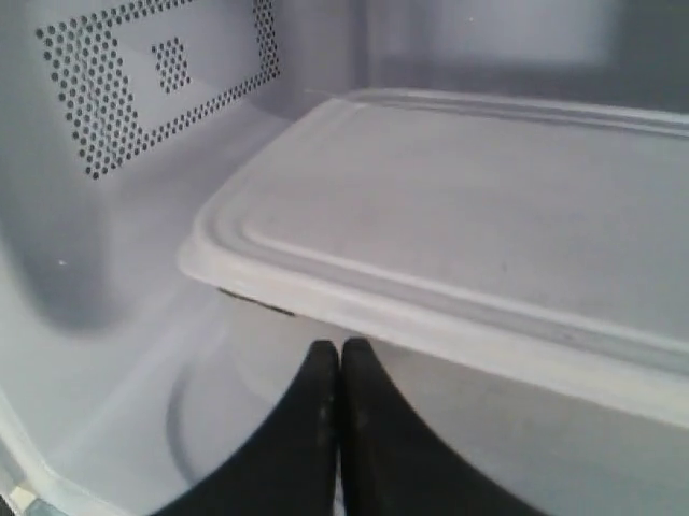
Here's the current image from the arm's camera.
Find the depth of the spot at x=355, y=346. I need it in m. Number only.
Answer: 0.111
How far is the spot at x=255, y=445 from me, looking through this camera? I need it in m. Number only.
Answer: 0.075
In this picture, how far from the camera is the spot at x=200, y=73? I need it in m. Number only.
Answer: 0.232
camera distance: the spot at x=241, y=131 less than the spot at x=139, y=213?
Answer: No.
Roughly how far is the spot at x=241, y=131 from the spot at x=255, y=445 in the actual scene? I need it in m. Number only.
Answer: 0.209
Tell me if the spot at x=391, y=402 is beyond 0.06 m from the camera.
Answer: Yes.
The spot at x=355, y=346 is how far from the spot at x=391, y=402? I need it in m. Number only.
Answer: 0.023
